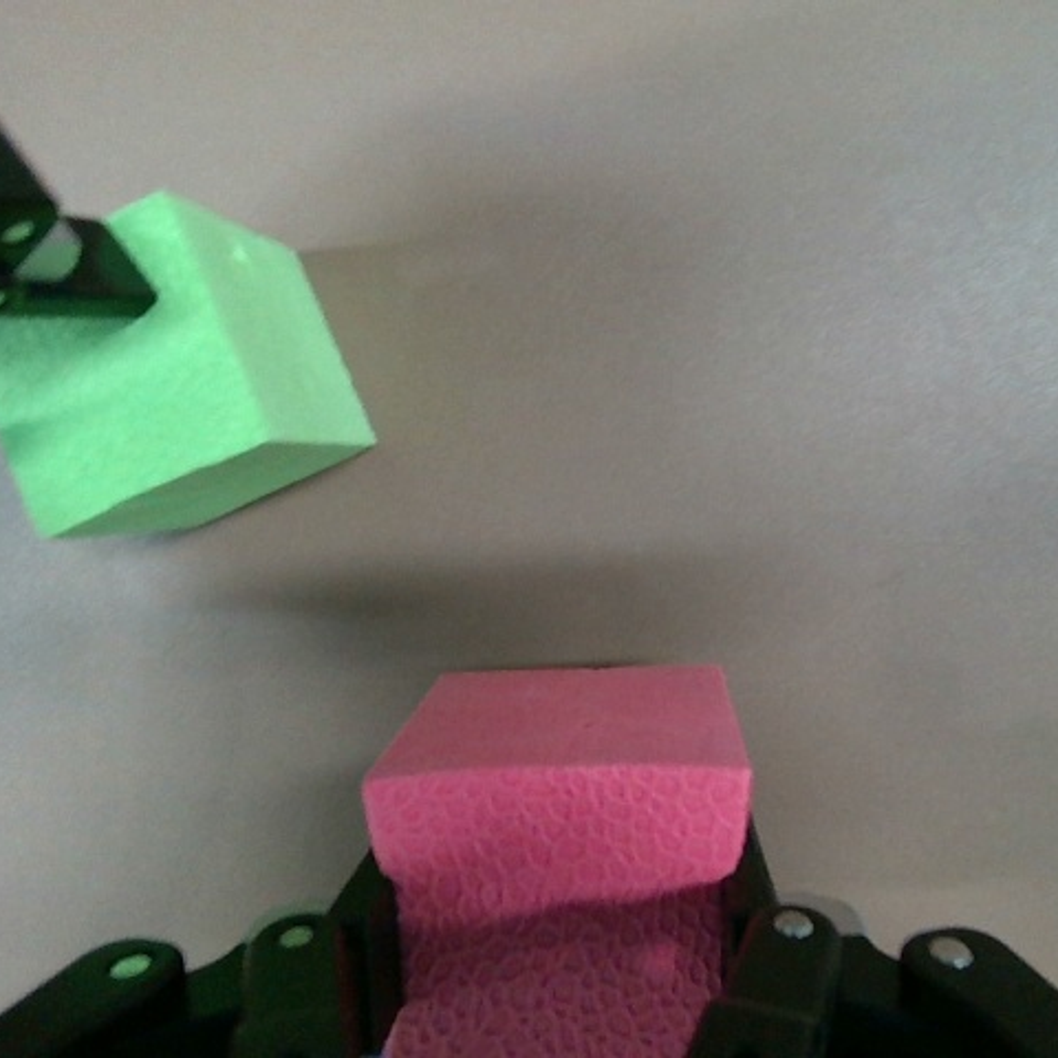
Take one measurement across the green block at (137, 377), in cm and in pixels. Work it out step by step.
True size ≈ 8.3 cm
Endpoints: (1, 440), (314, 297)
Size in the image = √((314 − 1)² + (440 − 297)²) = 344 px
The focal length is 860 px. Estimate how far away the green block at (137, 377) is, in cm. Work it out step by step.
Distance = focal length × true size ÷ size in the image = 860 × 8.3 ÷ 344 = 20.8 cm
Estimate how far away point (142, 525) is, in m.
0.222
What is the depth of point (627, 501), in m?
0.234
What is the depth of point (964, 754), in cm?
22.5
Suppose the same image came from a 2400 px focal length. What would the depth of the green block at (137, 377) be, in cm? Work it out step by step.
Distance = focal length × true size ÷ size in the image = 2400 × 8.3 ÷ 344 = 57.9 cm
